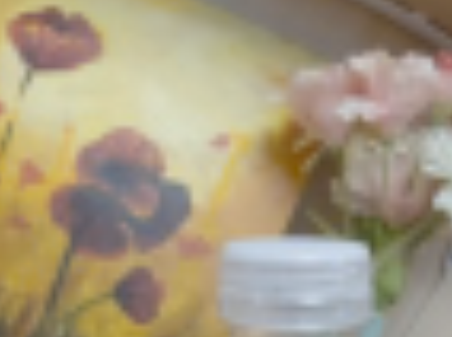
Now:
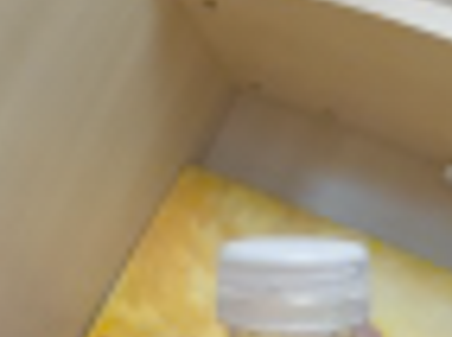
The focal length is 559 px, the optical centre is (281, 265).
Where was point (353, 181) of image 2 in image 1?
out of view
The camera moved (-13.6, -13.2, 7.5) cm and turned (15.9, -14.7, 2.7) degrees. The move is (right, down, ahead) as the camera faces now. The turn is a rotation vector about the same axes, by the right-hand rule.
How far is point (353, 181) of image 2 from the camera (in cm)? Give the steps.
Same point in image 1: out of view, so can't triangulate
Estimated depth ~ 57.0 cm
